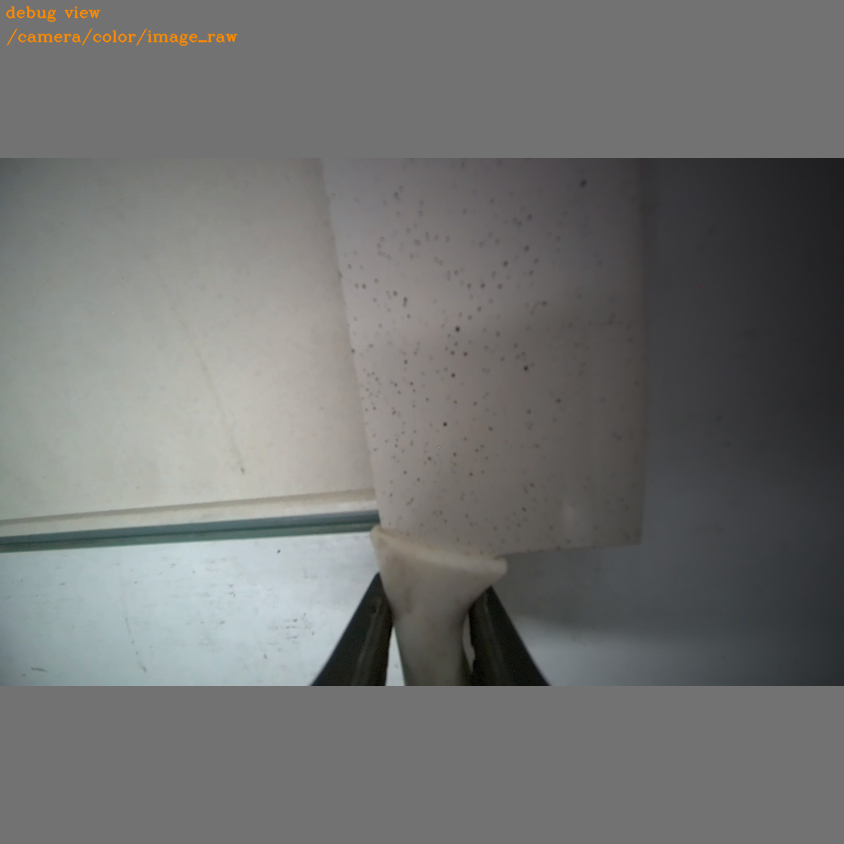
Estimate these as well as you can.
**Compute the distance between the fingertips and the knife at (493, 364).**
70 mm

